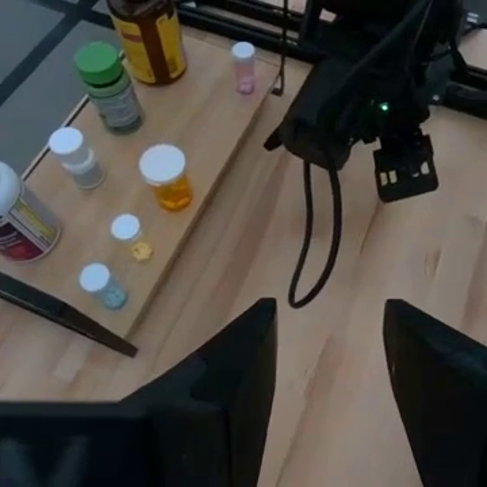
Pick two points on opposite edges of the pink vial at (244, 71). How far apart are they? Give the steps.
Actual size ≈ 6.4 cm
Edges: (244, 42), (244, 94)
Size in the image = 94 − 42 = 52 px
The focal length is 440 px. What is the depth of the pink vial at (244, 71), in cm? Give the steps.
Depth = focal length × actual size / size in the image = 440 × 6.4 / 52 = 54.2 cm
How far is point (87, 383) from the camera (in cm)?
44.6
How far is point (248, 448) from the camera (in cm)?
7.2
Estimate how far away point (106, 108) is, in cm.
48.6
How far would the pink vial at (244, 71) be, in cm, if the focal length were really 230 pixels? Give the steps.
Depth = focal length × actual size / size in the image = 230 × 6.4 / 52 = 28.3 cm
